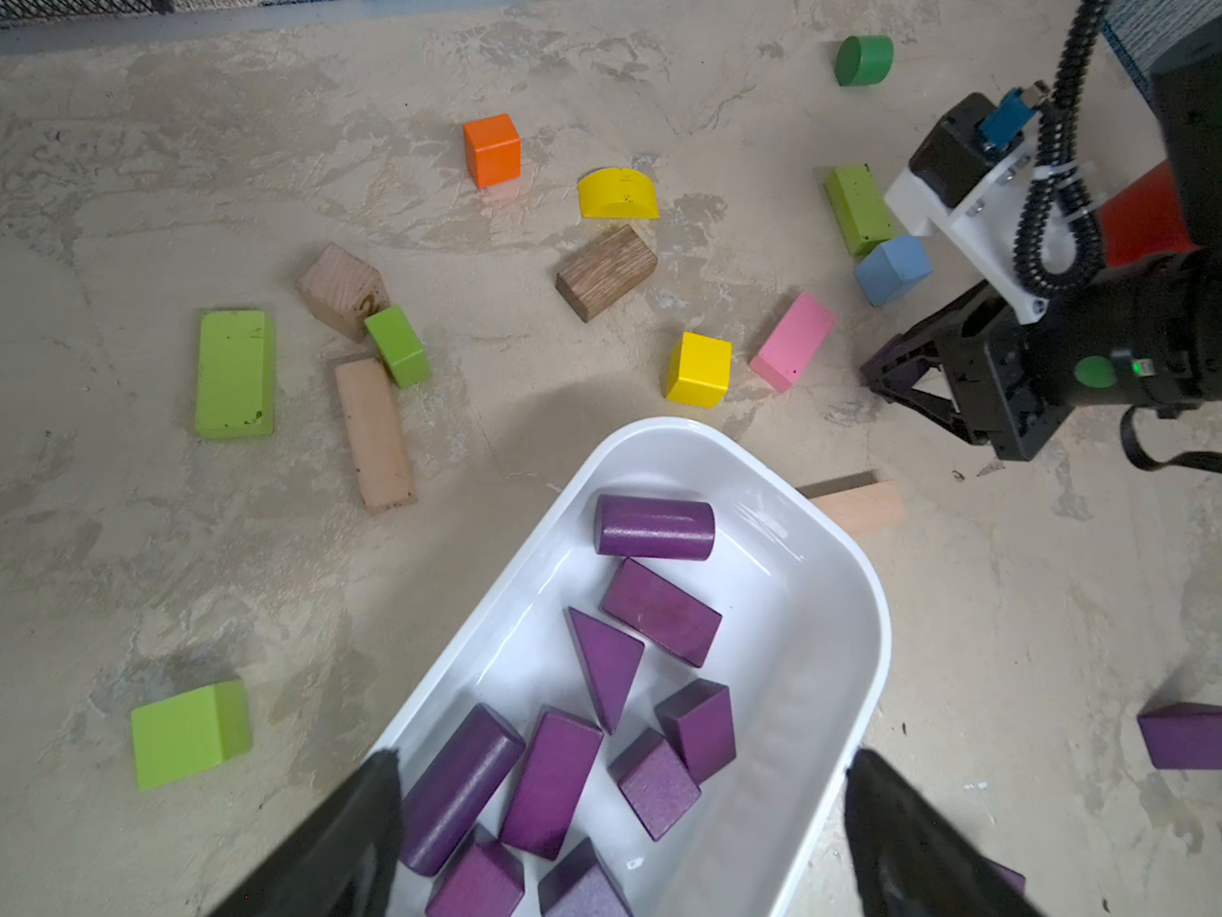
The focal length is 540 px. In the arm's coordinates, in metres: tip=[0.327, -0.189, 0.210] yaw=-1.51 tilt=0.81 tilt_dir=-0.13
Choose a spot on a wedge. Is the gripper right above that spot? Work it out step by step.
Wedge: at (605, 664)
Going straight down, the gripper lands at: (555, 698)
Offset right in the picture ~ 0.021 m
Offset up in the picture ~ 0.015 m
Picture right, in the arm's axes = (cos(yaw), sin(yaw)) = (cos(-1.51), sin(-1.51)) = (0.061, -0.998)
Picture up, in the arm's axes = (-sin(yaw), cos(yaw)) = (0.998, 0.061)
Move = offset right * picture right + offset up * picture up = 0.021 * (0.061, -0.998) + 0.015 * (0.998, 0.061) = (0.016, -0.020) m
New position = tip + move = (0.327, -0.189) + (0.016, -0.020) = (0.343, -0.209) m
Distance to move = sqrt(0.016**2 + (-0.020)**2) = 0.026 m
Lined up (within 0.02 m)? 0.026 >= 0.02, so no
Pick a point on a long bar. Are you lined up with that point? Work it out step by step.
Long bar: at (458, 788)
Going straight down, the gripper lands at: (555, 698)
Offset right in the picture ~ -0.041 m
Offset up in the picture ~ -0.031 m
Picture right, in the arm's axes = (cos(yaw), sin(yaw)) = (cos(-1.51), sin(-1.51)) = (0.061, -0.998)
Picture up, in the arm's axes = (-sin(yaw), cos(yaw)) = (0.998, 0.061)
Move = offset right * picture right + offset up * picture up = -0.041 * (0.061, -0.998) + (-0.031) * (0.998, 0.061) = (-0.033, 0.039) m
New position = tip + move = (0.327, -0.189) + (-0.033, 0.039) = (0.294, -0.150) m
Distance to move = sqrt((-0.033)**2 + 0.039**2) = 0.051 m
Lined up (within 0.02 m)? 0.051 >= 0.02, so no
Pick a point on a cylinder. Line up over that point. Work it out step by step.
Cylinder: at (653, 524)
Going straight down, the gripper lands at: (555, 698)
Offset right in the picture ~ 0.045 m
Offset up in the picture ~ 0.076 m
Picture right, in the arm's axes = (cos(yaw), sin(yaw)) = (cos(-1.51), sin(-1.51)) = (0.061, -0.998)
Picture up, in the arm's axes = (-sin(yaw), cos(yaw)) = (0.998, 0.061)
Move = offset right * picture right + offset up * picture up = 0.045 * (0.061, -0.998) + 0.076 * (0.998, 0.061) = (0.079, -0.040) m
New position = tip + move = (0.327, -0.189) + (0.079, -0.040) = (0.406, -0.229) m
Distance to move = sqrt(0.079**2 + (-0.040)**2) = 0.089 m
Lined up to begin with (within 0.02 m)? 0.089 >= 0.02, so no
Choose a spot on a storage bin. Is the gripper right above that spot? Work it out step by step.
Storage bin: at (841, 584)
Going straight down, the gripper lands at: (555, 698)
Offset right in the picture ~ 0.134 m
Offset up in the picture ~ 0.049 m
Picture right, in the arm's axes = (cos(yaw), sin(yaw)) = (cos(-1.51), sin(-1.51)) = (0.061, -0.998)
Picture up, in the arm's axes = (-sin(yaw), cos(yaw)) = (0.998, 0.061)
Move = offset right * picture right + offset up * picture up = 0.134 * (0.061, -0.998) + 0.049 * (0.998, 0.061) = (0.057, -0.131) m
New position = tip + move = (0.327, -0.189) + (0.057, -0.131) = (0.384, -0.320) m
Distance to move = sqrt(0.057**2 + (-0.131)**2) = 0.143 m
Lined up (within 0.02 m)? 0.143 >= 0.02, so no
